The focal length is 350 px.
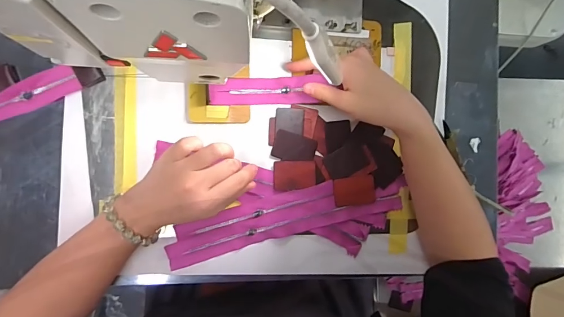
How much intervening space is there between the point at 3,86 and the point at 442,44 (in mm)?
527

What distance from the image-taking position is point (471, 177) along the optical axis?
45.6 cm

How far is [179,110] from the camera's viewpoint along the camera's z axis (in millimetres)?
413

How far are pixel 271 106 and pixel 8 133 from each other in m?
0.29

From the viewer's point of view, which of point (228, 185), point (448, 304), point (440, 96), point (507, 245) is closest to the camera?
point (228, 185)

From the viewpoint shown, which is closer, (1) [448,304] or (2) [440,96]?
(1) [448,304]

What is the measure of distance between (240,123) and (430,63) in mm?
263

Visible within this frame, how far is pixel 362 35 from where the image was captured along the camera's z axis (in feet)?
1.45

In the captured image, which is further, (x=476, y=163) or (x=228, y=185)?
(x=476, y=163)

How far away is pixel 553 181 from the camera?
799 mm

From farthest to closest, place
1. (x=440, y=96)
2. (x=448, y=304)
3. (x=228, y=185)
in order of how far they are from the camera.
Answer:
1. (x=440, y=96)
2. (x=448, y=304)
3. (x=228, y=185)

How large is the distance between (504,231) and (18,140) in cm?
87.0

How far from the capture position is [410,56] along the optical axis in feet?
1.50

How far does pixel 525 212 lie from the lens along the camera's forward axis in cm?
76.5

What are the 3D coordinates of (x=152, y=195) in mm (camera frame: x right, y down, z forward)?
(-126, 36, 340)

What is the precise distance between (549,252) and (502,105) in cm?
35.4

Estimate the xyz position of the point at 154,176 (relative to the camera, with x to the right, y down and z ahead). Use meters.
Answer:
(-0.123, 0.018, 0.340)

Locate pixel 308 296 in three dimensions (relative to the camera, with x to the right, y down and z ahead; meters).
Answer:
(0.040, 0.204, 0.519)

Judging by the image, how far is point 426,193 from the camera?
0.39 meters

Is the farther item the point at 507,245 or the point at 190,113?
the point at 507,245

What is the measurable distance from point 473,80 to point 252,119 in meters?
0.30

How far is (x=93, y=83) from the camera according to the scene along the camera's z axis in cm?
39.8

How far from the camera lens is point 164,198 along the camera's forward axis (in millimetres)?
330
